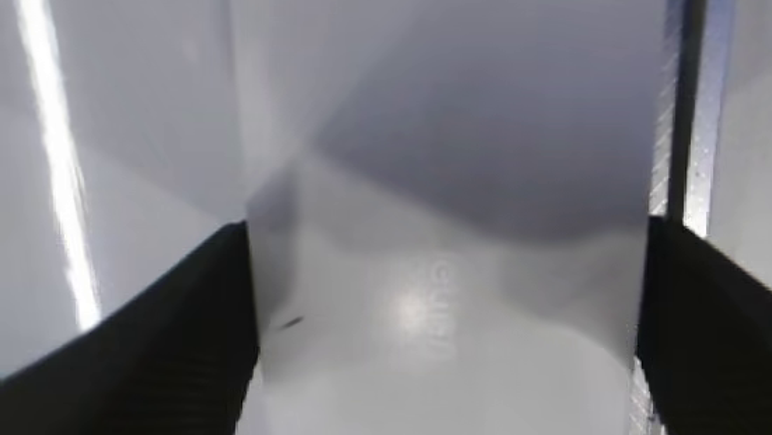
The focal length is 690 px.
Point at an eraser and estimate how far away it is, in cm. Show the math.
Position in the image: (449, 118)
Opposite edges: (244, 144), (652, 144)
Size in the image = 652 − 244 = 408 px
True size ≈ 5.9 cm
Depth = focal length × true size ÷ size in the image = 690 × 5.9 ÷ 408 = 10.0 cm
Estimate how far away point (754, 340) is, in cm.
8.0
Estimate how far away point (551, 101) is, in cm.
9.7
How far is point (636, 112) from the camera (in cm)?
9.8
